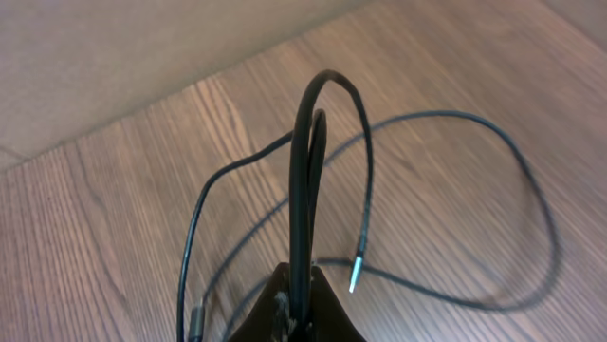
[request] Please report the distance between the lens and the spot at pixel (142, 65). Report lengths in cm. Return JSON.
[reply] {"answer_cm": 31.6}
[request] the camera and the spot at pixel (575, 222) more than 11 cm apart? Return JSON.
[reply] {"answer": true}
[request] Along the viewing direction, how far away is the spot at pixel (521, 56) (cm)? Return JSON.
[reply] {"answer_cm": 33.1}
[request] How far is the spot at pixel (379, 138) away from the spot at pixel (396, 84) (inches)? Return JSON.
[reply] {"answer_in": 2.7}
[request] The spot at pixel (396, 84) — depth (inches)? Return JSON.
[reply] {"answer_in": 13.0}
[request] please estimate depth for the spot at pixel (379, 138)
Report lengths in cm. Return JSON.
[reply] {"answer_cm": 30.8}
